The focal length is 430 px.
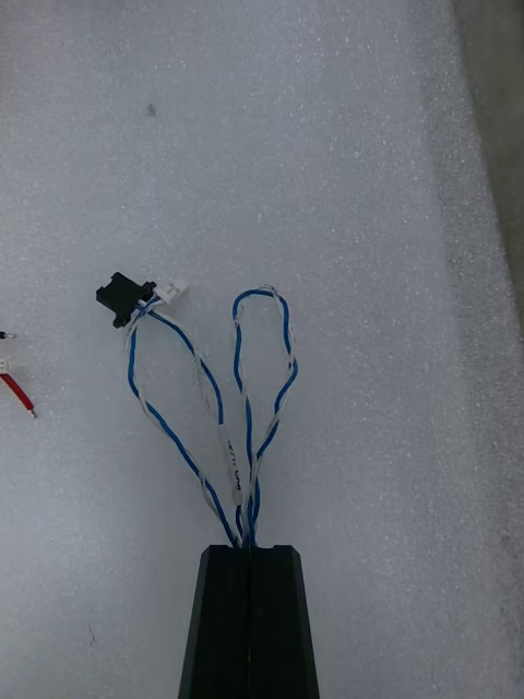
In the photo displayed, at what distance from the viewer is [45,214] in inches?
4.36

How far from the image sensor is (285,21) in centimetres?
10.2

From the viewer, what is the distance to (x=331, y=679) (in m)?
0.13

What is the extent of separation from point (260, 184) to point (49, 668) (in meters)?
0.15

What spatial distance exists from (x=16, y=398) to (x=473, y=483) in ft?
0.42

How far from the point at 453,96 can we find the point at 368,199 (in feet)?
0.10

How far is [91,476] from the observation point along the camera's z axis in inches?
4.74

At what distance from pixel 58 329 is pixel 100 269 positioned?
20 mm

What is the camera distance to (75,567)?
0.407 feet

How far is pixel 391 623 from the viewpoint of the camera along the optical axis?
12.4cm

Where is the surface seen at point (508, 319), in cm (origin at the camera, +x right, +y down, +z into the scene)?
(6.7, -0.8, 11.2)

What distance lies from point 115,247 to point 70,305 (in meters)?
0.02

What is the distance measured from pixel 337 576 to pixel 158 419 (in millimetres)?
68

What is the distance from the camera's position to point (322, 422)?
0.383ft

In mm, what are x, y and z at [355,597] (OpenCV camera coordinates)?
(30, 72, 123)

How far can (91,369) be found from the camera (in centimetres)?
11.6

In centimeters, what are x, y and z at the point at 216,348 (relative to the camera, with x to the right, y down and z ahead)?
(-1.0, 0.0, 11.5)

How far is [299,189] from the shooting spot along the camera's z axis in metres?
0.11
